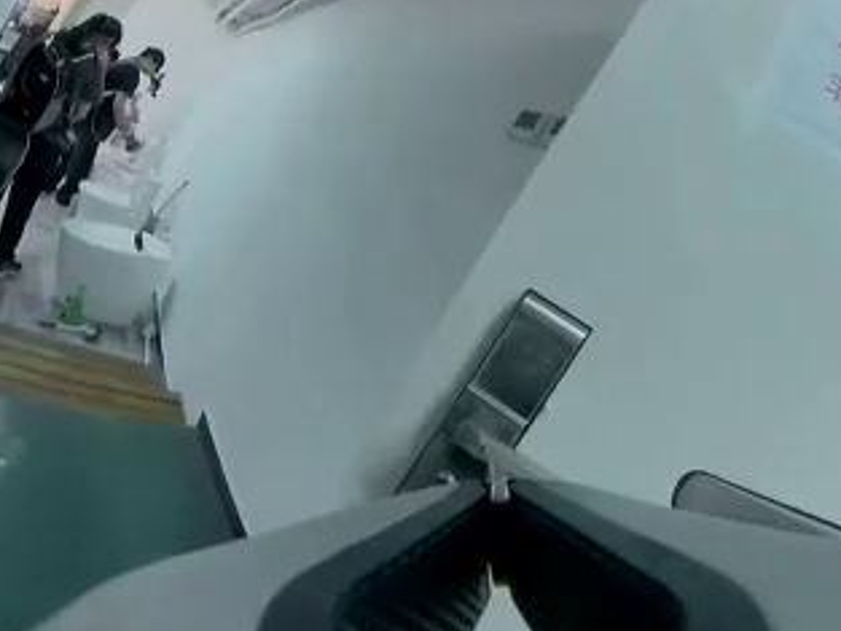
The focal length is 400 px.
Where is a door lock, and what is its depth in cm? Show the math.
Pixel: (522, 385)
Edge pixels: (461, 386), (526, 429)
Size in pixels = √((526 − 461)² + (429 − 386)²) = 78 px
True size ≈ 7.0 cm
Depth = focal length × true size / size in pixels = 400 × 7.0 / 78 = 35.9 cm
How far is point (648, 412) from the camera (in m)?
0.333
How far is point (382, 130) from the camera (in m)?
1.233
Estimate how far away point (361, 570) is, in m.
0.064
